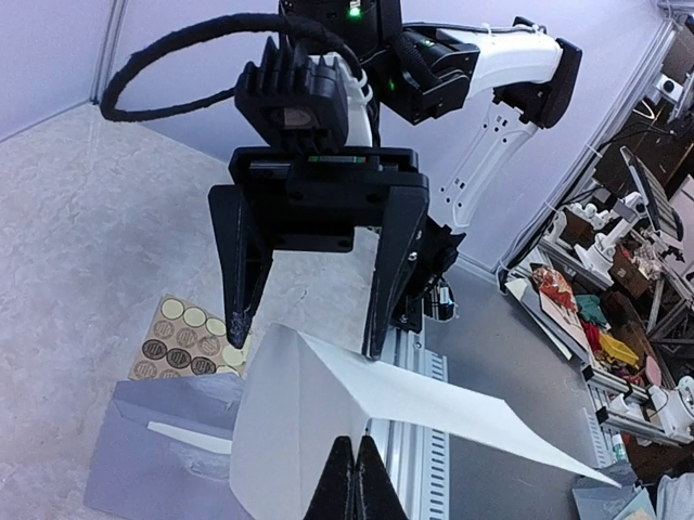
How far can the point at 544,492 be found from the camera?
423 mm

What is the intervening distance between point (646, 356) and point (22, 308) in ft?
10.920

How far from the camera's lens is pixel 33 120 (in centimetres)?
53.7

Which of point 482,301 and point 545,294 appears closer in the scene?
point 482,301

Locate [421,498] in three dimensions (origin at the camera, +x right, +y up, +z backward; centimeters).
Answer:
(8.0, -26.2, -36.0)

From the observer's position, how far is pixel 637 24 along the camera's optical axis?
48.5cm

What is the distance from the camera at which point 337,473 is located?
2.88 inches

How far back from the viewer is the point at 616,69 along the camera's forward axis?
54.9 centimetres

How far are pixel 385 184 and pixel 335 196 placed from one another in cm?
2.6

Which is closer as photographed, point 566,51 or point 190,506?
point 190,506

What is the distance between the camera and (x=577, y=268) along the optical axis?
46.28 inches

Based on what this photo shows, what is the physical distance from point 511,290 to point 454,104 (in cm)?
61.6

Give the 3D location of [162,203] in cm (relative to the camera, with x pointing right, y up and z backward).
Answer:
(-28.6, 8.9, -53.9)

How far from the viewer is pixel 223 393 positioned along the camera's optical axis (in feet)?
1.109

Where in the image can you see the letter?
(291, 434)

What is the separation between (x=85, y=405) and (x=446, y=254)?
49.2 centimetres

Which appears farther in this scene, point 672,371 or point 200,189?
point 672,371

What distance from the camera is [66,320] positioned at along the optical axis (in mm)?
332
